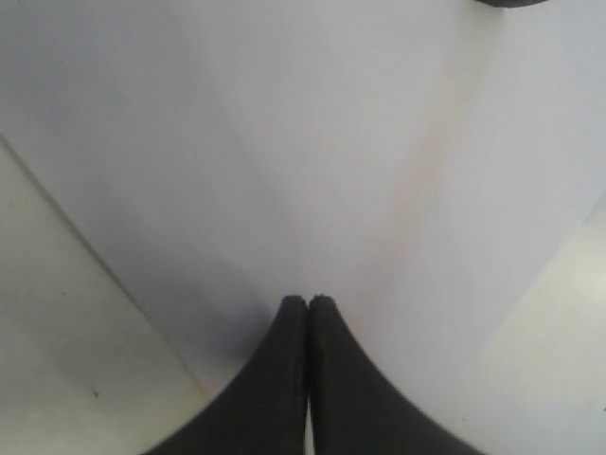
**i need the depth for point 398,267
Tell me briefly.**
Somewhere near 15.1cm.

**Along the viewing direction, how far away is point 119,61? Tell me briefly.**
10.1cm from the camera.

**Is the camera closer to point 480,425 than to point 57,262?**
Nope

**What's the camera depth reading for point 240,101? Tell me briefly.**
Estimated at 11.6cm.

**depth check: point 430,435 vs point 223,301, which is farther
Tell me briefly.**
Point 223,301 is farther.

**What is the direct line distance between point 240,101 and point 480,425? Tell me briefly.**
About 15.7cm.

